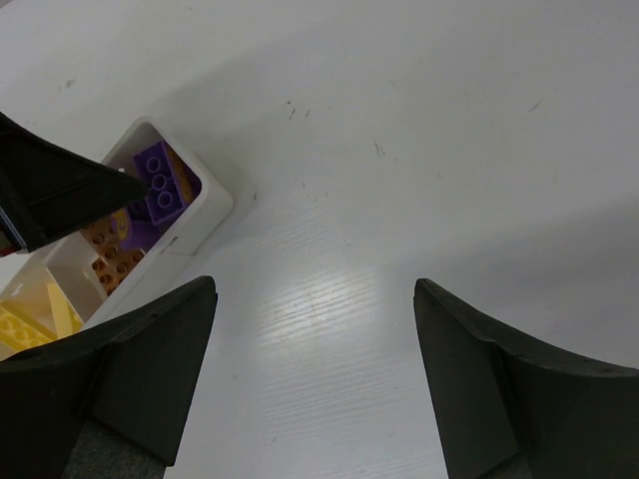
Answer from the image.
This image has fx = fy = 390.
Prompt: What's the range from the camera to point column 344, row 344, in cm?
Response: I'd estimate 31.5 centimetres.

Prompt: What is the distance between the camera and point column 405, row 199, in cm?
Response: About 31.3 centimetres.

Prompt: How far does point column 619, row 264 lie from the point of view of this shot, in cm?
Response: 26.7 centimetres, roughly.

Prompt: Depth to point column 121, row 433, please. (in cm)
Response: Around 8.4 centimetres.

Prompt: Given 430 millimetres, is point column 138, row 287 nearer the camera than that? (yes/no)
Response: Yes.

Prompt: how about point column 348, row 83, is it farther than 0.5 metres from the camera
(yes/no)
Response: No.

